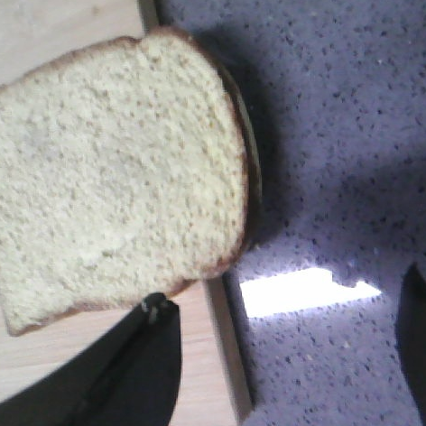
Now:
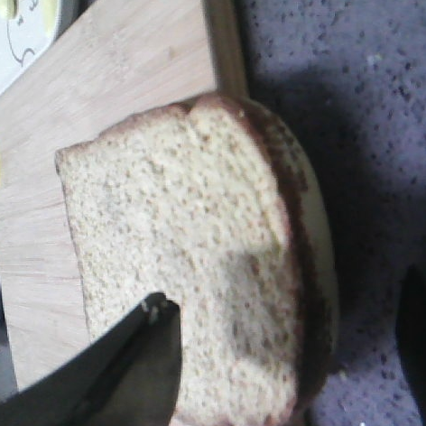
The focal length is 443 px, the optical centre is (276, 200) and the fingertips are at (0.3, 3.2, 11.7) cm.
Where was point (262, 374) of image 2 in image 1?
[214, 227]
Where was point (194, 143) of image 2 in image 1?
[143, 65]
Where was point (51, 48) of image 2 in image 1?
out of view
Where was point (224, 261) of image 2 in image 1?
[175, 152]
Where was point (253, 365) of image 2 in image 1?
[205, 224]
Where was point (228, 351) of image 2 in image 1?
[182, 222]
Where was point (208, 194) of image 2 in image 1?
[158, 103]
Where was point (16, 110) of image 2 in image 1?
out of view
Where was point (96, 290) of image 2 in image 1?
[9, 231]
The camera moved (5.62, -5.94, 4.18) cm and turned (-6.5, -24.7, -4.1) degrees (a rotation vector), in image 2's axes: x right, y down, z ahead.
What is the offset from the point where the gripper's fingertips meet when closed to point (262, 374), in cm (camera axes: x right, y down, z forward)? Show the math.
Same point in image 1: (214, 227)
Lens distortion: small
With the camera's turn undone = (214, 227) rotated by (6.5, 24.7, 4.1) degrees = (409, 178)
Parallax in y = 178 - 374 = -196 px
Pixels from centre = 178 - 200 = -22 px
Depth = (focal length * move down - pixels from centre * move ahead) / parallax = (443 * (-5.94) - (-22) * 4.18) / (-196) = (-2631.42 - (-91.96)) / (-196) = -2539.46 / (-196) = 13.0 cm
Right of the camera = (x - centre x) * depth / focal length = (262 - 276) * 13.0 / 443 = -0.4 cm
Down from the camera = (y - centre y) * depth / focal length = (374 - 200) * 13.0 / 443 = 5.1 cm
From the fingertips = (right, down, depth) - fingertips = (-0.4, 5.1, 13.0) - (0.3, 3.2, 11.7) = (-0.7, 1.9, 1.3) cm
Would closing now pinch that exact spot? no
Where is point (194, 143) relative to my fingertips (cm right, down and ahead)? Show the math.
Same point in image 1: (143, 65)
Lens distortion: small
With the camera's turn undone = (143, 65) rotated by (6.5, 24.7, 4.1) degrees = (349, 10)
Parallax in x = 349 - 194 = 155 px
Pixels from centre = 349 - 276 = 73 px
Depth = (focal length * move right - pixels from centre * move ahead) / parallax = (443 * 5.62 - 73 * 4.18) / 155 = (2489.66 - 305.14) / 155 = 2184.52 / 155 = 14.1 cm
Right of the camera = (x - centre x) * depth / focal length = (194 - 276) * 14.1 / 443 = -2.6 cm
Down from the camera = (y - centre y) * depth / focal length = (143 - 200) * 14.1 / 443 = -1.8 cm
From the fingertips = (right, down, depth) - fingertips = (-2.6, -1.8, 14.1) - (0.3, 3.2, 11.7) = (-2.9, -5.0, 2.4) cm
Would closing now pinch that exact spot? no
